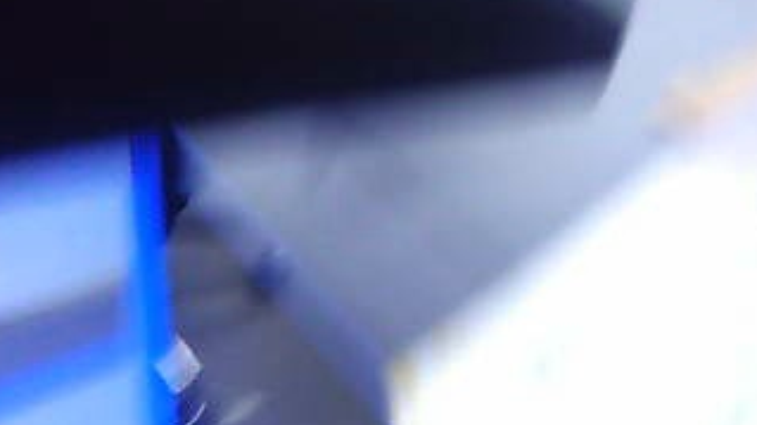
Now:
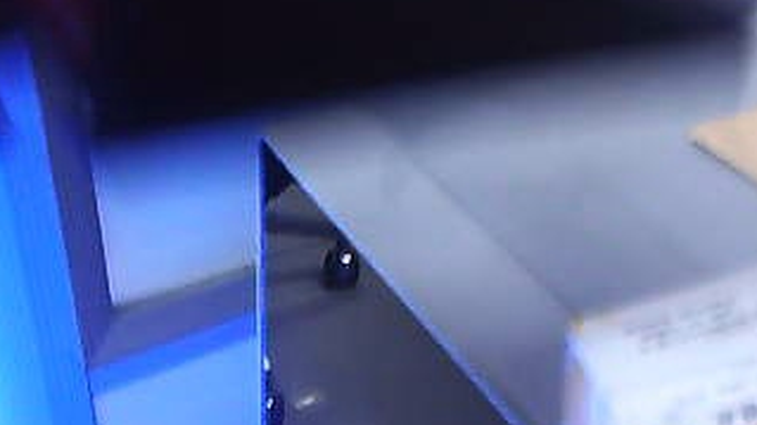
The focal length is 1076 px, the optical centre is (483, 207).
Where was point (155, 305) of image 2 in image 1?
[24, 328]
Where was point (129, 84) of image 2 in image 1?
moved
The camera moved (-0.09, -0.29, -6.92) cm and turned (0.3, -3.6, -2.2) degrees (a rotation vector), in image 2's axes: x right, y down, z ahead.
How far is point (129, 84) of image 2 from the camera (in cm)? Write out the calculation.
In image 1: it moved, so can't triangulate
Depth by eye ≈ 13.2 cm
